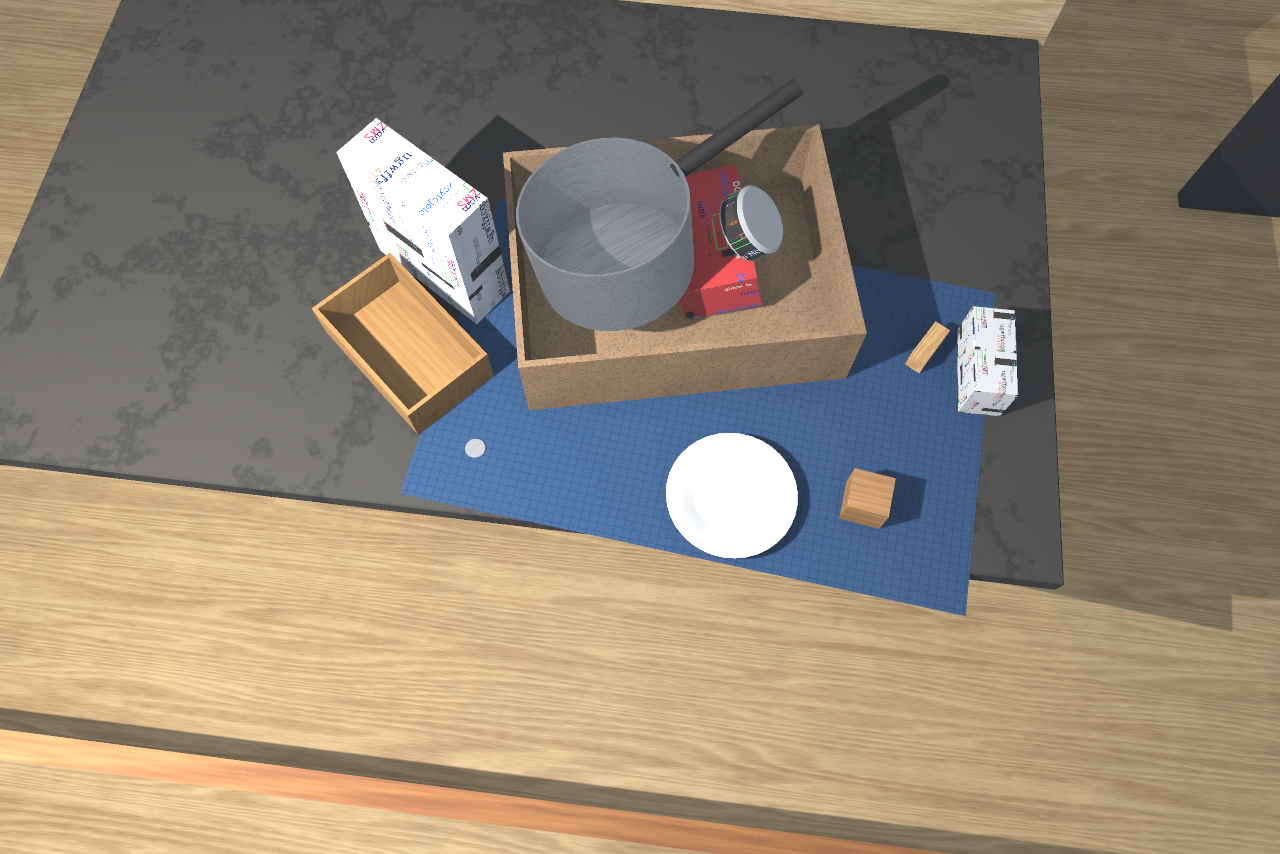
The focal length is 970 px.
[INFO] camera range to the bin near x=404, y=342: 1.2 m.
[INFO] camera depth of the plate near x=731, y=495: 1.2 m.
[INFO] direct distance the can near x=751, y=223–the pot near x=620, y=223: 0.2 m.
[INFO] lens-to-pot near x=620, y=223 distance: 1.2 m.
